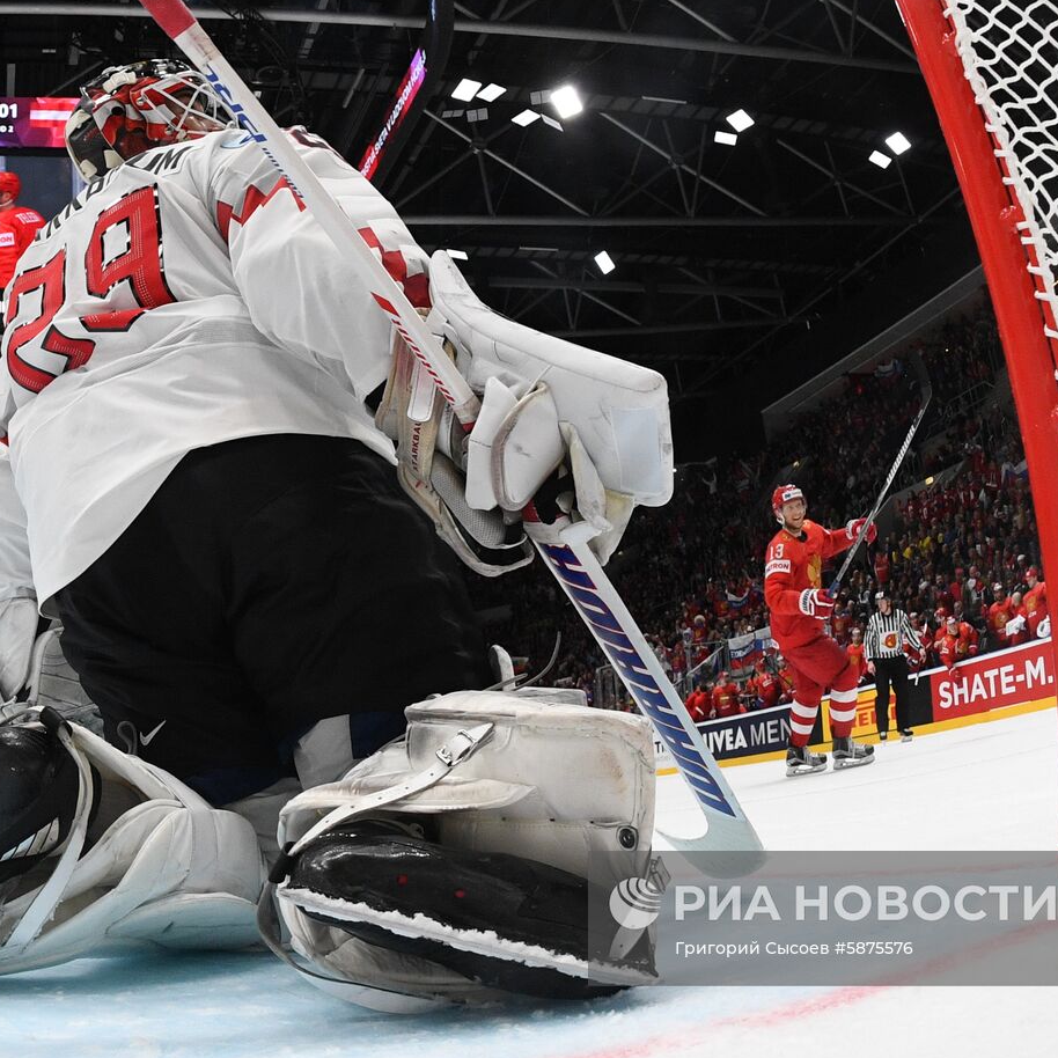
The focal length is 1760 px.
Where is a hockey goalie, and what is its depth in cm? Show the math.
Pixel: (259, 610)
Edge pixels: (195, 73), (279, 954)
Apparent span = sqrt((279 - 195)^2 + (954 - 73)^2) = 885 px
True span: about 102.9 cm
Distance from the camera = focal length * true span / apparent span = 1760 * 102.9 / 885 = 204.6 cm
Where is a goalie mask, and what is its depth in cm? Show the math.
Pixel: (139, 114)
Edge pixels: (65, 139), (211, 90)
Apparent span = sqrt((211 - 65)^2 + (139 - 90)^2) = 154 px
True span: about 22.7 cm
Distance from the camera = focal length * true span / apparent span = 1760 * 22.7 / 154 = 259.4 cm
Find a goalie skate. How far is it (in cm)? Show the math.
Pixel: (467, 912)
Edge pixels: (299, 860), (652, 967)
Apparent span = sqrt((652 - 299)^2 + (967 - 860)^2) = 369 px
True span: about 34.3 cm
Distance from the camera = focal length * true span / apparent span = 1760 * 34.3 / 369 = 163.6 cm
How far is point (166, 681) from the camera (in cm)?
218.9
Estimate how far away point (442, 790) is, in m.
1.713
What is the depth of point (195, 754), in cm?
218.8
